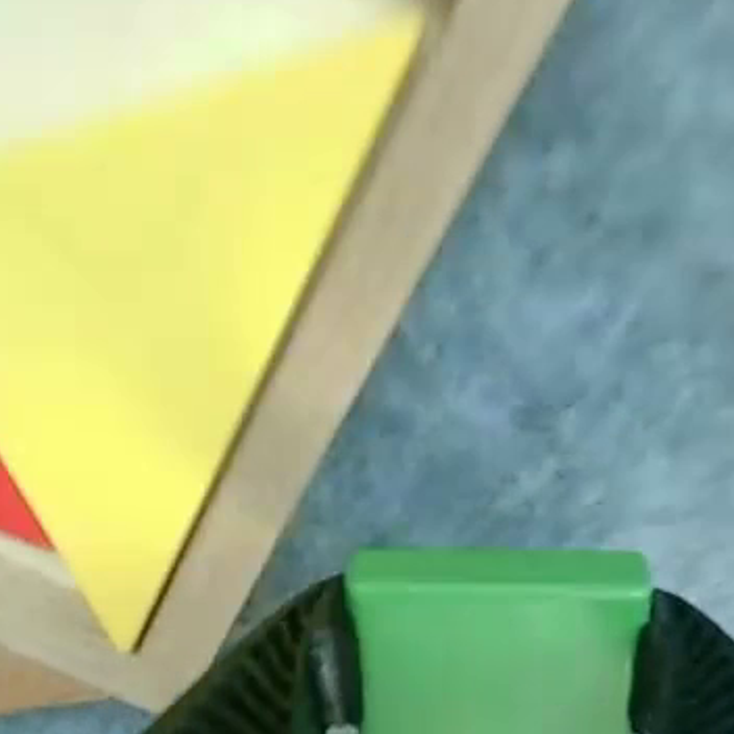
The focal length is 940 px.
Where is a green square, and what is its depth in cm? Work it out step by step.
Location: (497, 699)
Endpoints: (359, 673), (632, 673)
Size in pixels = 632 - 359 = 273 px
Real size ≈ 3.4 cm
Depth = focal length * real size / size in pixels = 940 * 3.4 / 273 = 11.7 cm
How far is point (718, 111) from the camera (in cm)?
10.6
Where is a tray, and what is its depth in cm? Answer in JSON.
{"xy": [403, 274], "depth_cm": 10.9}
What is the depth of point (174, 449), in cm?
12.2
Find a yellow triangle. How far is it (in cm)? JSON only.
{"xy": [124, 292], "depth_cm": 11.2}
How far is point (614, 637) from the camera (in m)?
0.115
